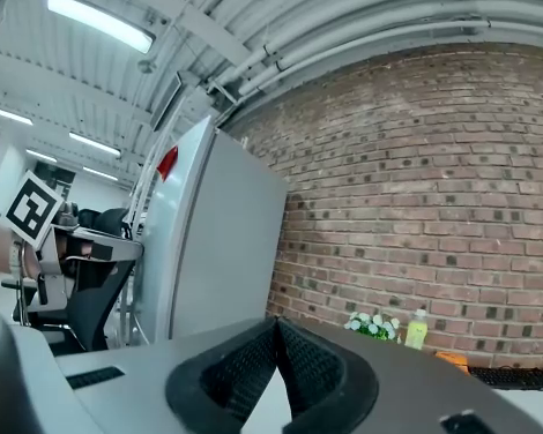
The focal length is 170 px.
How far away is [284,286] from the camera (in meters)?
0.871

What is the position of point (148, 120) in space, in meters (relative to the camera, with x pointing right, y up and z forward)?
(-1.939, 1.556, 2.310)

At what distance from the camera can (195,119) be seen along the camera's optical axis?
200.0 cm

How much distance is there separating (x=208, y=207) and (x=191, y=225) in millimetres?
92

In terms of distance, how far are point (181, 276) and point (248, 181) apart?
0.461 meters

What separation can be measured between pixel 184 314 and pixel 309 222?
0.696 metres

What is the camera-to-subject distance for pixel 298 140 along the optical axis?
1.133m

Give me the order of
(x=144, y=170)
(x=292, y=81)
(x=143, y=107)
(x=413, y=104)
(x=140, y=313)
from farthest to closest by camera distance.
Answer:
1. (x=143, y=107)
2. (x=144, y=170)
3. (x=292, y=81)
4. (x=413, y=104)
5. (x=140, y=313)

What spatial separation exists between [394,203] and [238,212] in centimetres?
65.3

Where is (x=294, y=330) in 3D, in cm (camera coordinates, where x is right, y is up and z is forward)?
(1.2, -6.4, 8.6)

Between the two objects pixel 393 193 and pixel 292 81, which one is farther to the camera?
pixel 292 81

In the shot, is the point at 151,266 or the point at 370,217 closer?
the point at 151,266

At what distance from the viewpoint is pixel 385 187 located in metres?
0.683

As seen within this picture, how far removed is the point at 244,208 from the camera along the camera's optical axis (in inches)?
28.89

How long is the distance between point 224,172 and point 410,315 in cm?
88.7

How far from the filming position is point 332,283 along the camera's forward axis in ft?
2.349

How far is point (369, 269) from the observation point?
24.88 inches

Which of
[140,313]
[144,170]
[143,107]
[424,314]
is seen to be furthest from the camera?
[143,107]

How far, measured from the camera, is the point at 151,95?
77.84 inches

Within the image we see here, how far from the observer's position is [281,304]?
2.795ft

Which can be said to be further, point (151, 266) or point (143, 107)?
point (143, 107)

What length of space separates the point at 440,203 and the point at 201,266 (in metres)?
0.930

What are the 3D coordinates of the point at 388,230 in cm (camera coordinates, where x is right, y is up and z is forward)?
(47.8, -4.7, 62.6)
